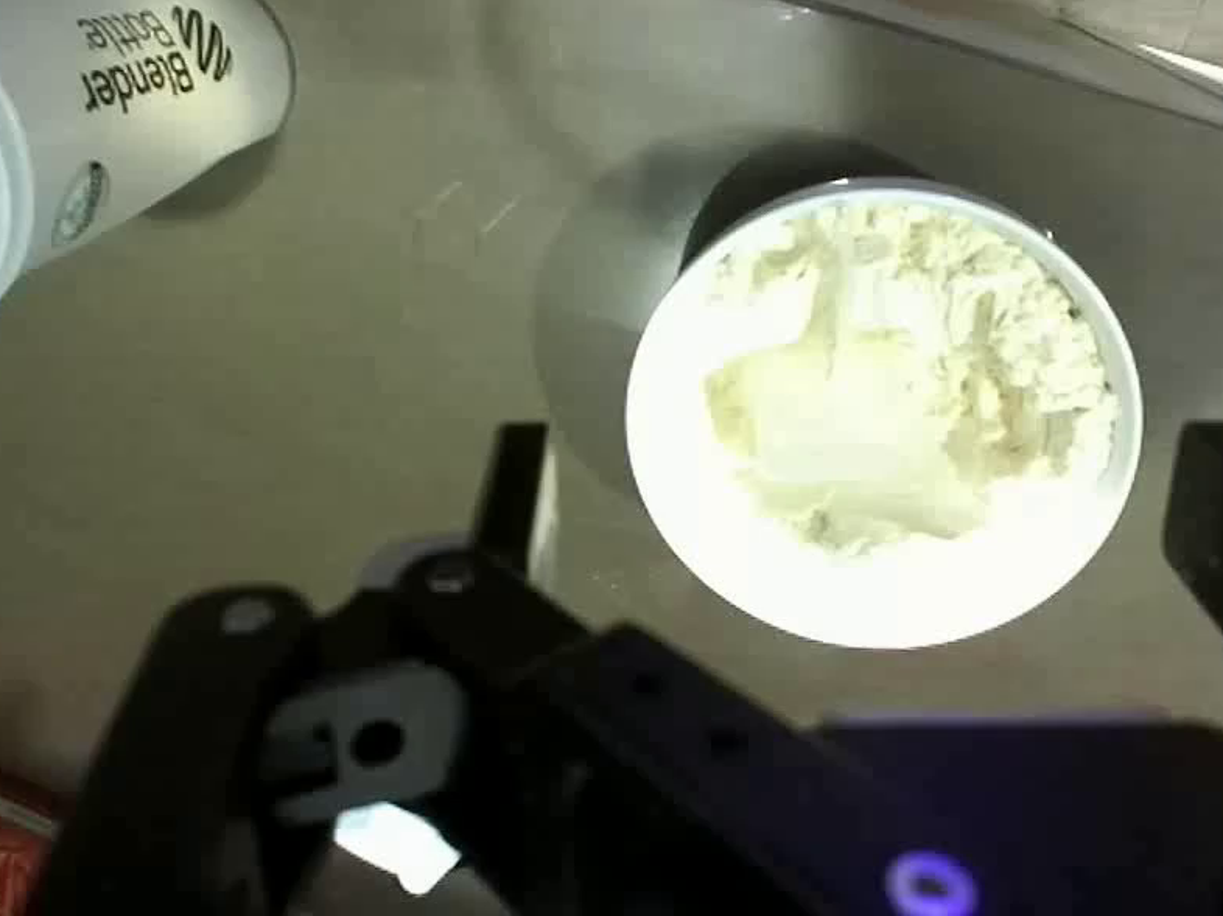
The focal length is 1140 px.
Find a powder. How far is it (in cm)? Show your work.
Pixel: (921, 405)
Edges: (714, 431), (1076, 311)
Size in the image = sqrt((1076 - 714)**2 + (431 - 311)**2) = 381 px
True size ~ 12.1 cm
Distance = focal length * true size / size in the image = 1140 * 12.1 / 381 = 36.2 cm
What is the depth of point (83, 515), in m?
0.51
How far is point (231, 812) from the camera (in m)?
0.08
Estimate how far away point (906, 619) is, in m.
0.39
